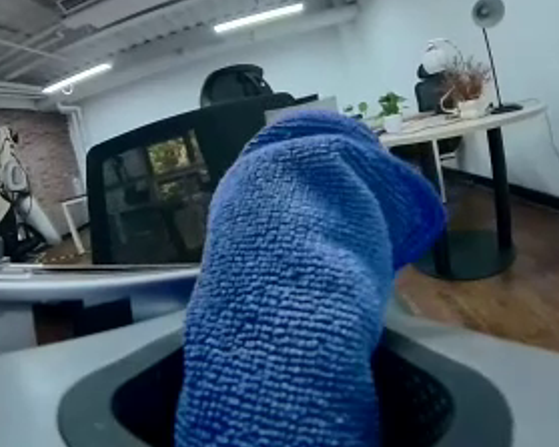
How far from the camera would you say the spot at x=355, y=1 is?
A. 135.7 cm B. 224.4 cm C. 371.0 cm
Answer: C. 371.0 cm
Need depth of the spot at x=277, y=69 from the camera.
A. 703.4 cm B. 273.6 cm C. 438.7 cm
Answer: C. 438.7 cm
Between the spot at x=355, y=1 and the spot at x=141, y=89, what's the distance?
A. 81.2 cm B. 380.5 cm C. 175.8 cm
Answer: B. 380.5 cm
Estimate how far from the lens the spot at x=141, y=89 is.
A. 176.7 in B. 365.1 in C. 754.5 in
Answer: A. 176.7 in
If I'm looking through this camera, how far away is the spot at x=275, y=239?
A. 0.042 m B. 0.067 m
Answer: B. 0.067 m
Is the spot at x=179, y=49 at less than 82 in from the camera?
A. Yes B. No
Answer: B. No
